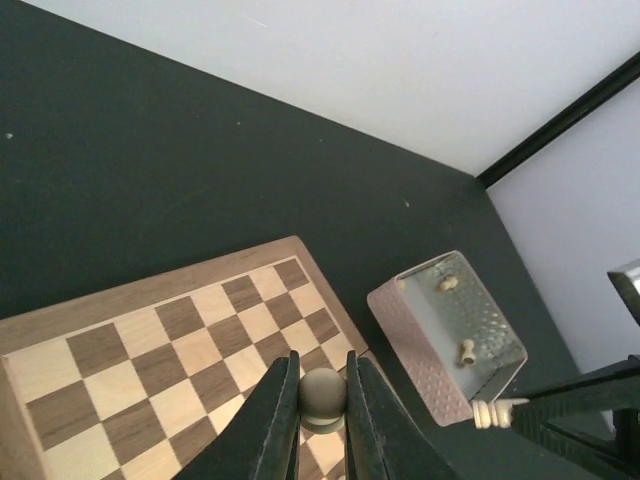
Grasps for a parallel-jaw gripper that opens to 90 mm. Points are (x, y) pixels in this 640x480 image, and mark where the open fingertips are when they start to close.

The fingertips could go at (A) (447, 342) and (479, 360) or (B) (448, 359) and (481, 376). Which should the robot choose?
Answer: A

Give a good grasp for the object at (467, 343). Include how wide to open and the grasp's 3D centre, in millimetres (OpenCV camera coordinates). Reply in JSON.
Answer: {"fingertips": [[455, 337], [470, 372]], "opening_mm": 47, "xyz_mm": [186, 147, 515]}

